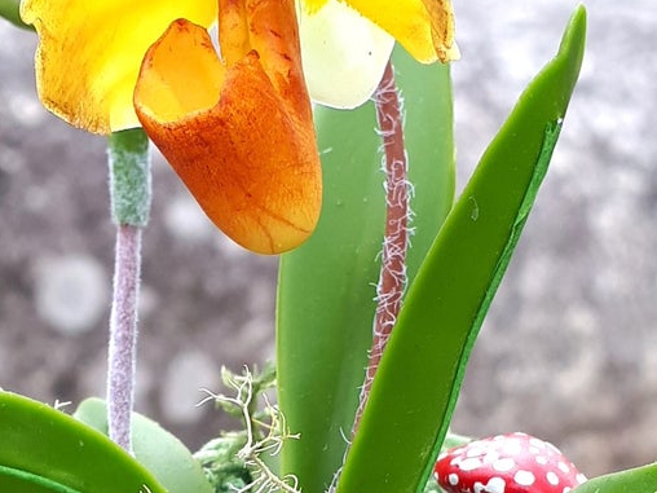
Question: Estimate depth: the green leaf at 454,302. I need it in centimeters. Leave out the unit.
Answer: 37.3

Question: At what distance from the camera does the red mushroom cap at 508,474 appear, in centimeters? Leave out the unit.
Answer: 38.9

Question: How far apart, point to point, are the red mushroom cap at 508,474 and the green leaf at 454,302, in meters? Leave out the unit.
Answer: 0.029

